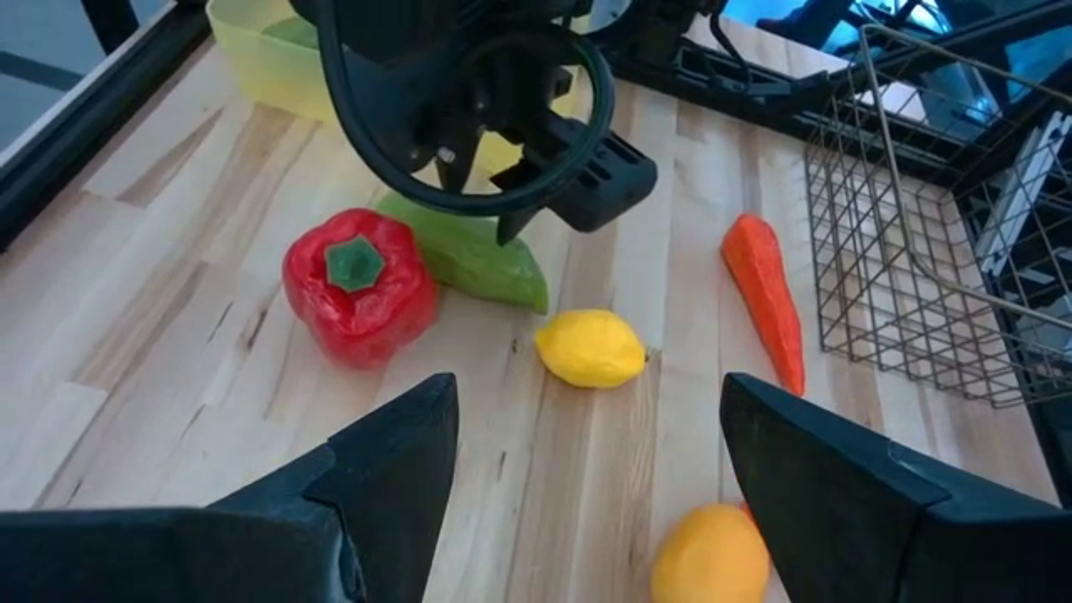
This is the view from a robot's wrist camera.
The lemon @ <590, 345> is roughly 4.6 cm across.
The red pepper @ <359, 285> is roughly 6.8 cm across.
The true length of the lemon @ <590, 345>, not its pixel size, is 6.6 cm.
